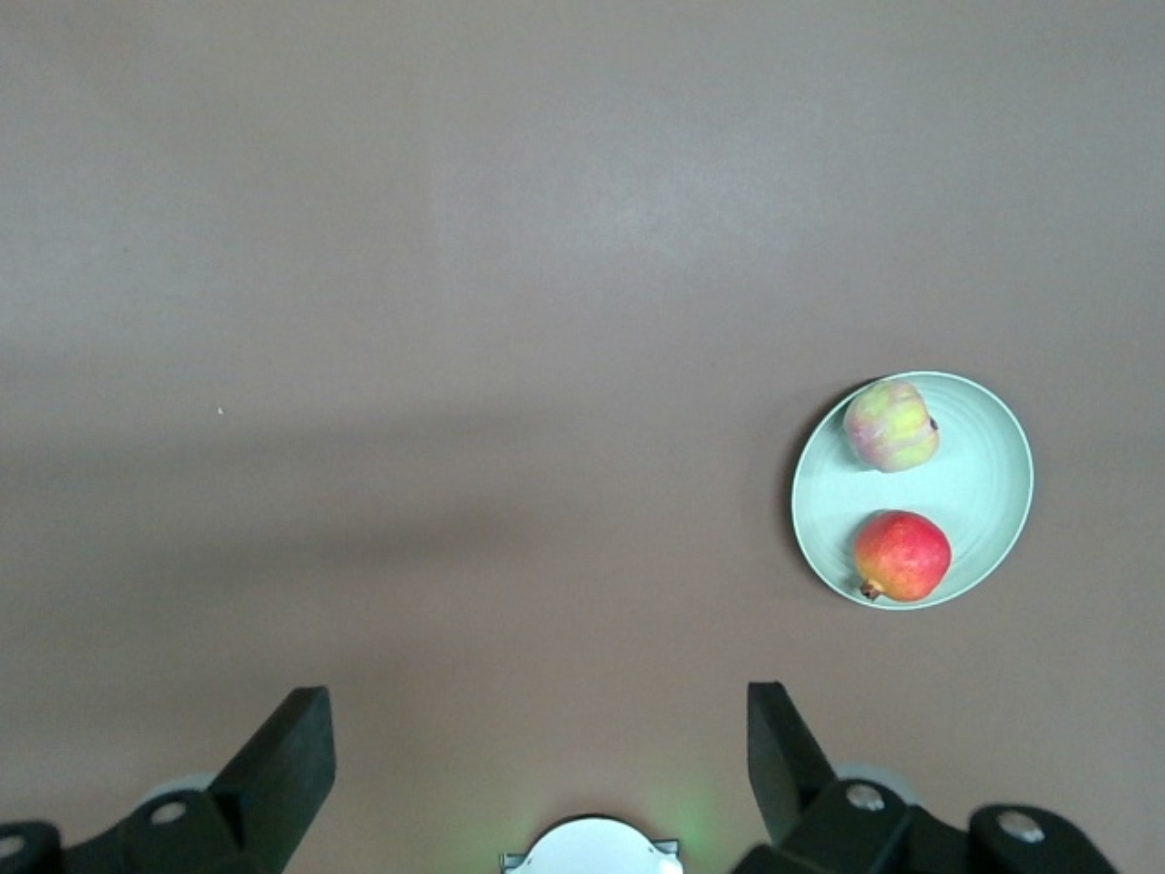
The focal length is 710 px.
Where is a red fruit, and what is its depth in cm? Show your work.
Pixel: (900, 550)
Edge pixels: (902, 512), (902, 599)
Size in pixels = 599 − 512 = 87 px
True size ≈ 7.6 cm
Distance from the camera = focal length × true size / size in pixels = 710 × 7.6 / 87 = 62.0 cm
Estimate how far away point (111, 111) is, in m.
0.569
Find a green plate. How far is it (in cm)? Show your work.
Pixel: (972, 490)
Edge pixels: (792, 490), (1033, 490)
Size in pixels = 1033 − 792 = 241 px
True size ≈ 22.4 cm
Distance from the camera = focal length × true size / size in pixels = 710 × 22.4 / 241 = 66.0 cm
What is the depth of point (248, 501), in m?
0.639
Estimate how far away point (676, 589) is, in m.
0.672
